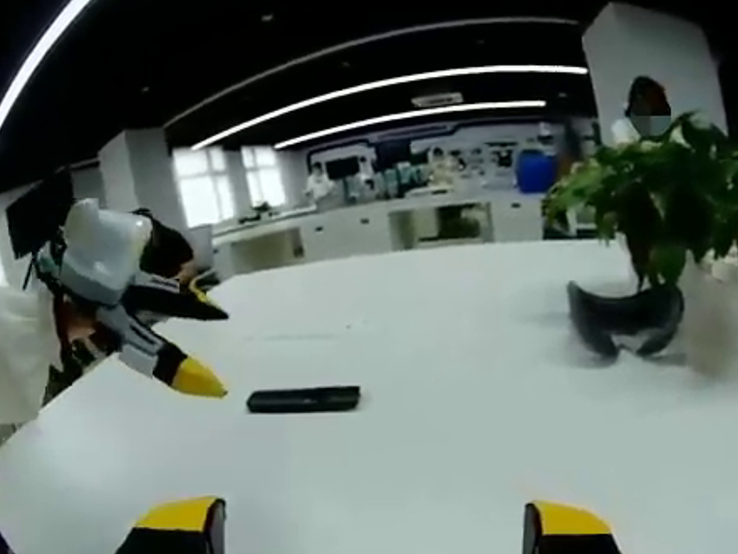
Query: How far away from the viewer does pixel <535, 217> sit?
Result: Around 92.1 inches
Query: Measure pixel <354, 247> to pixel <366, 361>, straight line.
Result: Around 88.9 inches
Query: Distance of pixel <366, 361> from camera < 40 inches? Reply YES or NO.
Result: YES
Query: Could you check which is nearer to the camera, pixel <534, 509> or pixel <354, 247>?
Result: Pixel <534, 509>
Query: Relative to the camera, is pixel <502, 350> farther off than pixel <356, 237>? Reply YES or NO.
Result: NO
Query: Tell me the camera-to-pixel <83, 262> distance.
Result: Around 8.5 inches
